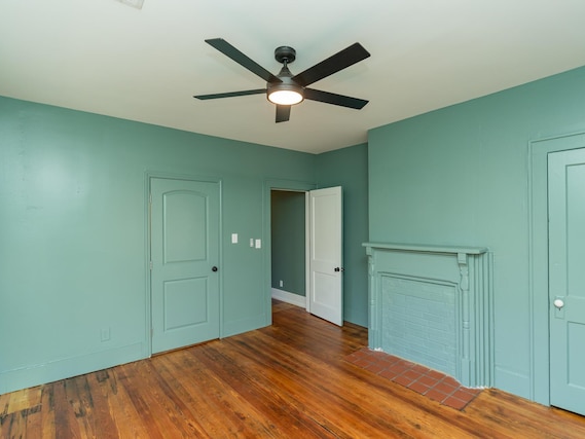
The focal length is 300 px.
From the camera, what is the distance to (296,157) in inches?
197

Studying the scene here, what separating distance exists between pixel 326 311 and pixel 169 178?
2970mm

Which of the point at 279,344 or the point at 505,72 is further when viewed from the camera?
the point at 279,344

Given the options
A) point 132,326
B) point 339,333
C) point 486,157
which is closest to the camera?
point 486,157

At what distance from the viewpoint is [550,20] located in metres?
1.75

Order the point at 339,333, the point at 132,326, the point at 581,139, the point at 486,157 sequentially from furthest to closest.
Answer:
the point at 339,333
the point at 132,326
the point at 486,157
the point at 581,139

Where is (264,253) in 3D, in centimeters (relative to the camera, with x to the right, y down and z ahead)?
(-41, 51, 465)

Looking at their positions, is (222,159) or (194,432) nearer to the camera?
(194,432)

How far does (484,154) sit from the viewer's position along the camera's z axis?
285cm

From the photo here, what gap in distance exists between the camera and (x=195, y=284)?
13.2 feet

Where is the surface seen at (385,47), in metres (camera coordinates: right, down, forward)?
(0.63, -1.17, 2.05)

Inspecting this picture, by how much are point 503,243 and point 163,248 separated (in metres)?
3.65

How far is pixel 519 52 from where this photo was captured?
2102 mm

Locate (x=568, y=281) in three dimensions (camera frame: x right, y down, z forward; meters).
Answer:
(2.24, 0.50, 2.37)

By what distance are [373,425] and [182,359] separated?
2272 mm

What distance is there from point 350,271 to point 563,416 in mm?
2811

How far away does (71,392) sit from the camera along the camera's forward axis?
2925 millimetres

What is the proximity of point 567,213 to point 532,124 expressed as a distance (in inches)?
31.7

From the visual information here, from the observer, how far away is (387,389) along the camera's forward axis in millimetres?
2784

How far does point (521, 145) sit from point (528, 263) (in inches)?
41.1

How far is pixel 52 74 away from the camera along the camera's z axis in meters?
2.52

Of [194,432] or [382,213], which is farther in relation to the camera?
[382,213]

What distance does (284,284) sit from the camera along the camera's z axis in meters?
6.10
